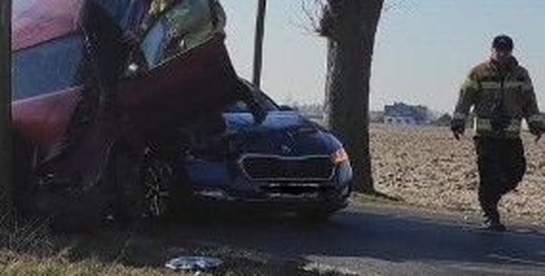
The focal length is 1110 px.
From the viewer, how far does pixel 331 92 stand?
1592 cm

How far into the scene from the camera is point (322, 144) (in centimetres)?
1070

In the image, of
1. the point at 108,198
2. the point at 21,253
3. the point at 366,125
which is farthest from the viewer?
the point at 366,125

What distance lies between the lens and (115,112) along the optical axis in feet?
31.1

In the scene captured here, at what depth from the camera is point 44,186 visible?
9.20 meters

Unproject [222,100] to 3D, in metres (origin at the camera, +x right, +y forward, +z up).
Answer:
(-0.45, 10.05, 0.34)

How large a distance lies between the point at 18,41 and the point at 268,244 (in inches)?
124

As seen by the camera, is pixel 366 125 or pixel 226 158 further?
pixel 366 125

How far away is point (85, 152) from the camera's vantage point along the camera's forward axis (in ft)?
30.5

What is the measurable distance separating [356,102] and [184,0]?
21.6 ft

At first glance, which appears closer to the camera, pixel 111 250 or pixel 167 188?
pixel 111 250

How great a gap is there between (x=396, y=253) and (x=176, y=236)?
6.15 ft

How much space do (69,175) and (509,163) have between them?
4.25 meters

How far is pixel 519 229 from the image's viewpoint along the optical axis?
11657 mm

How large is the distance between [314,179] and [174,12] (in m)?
2.10

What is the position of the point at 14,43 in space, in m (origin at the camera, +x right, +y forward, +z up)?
(-2.42, 10.50, 0.89)

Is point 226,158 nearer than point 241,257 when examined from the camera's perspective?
No

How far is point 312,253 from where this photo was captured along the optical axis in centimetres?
902

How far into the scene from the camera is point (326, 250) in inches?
364

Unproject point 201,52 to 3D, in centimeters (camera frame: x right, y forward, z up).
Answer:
(-61, 957, 73)

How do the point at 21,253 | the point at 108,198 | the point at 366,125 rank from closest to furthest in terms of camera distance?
the point at 21,253, the point at 108,198, the point at 366,125

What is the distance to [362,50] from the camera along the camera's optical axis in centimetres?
1579

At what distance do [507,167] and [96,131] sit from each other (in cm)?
402
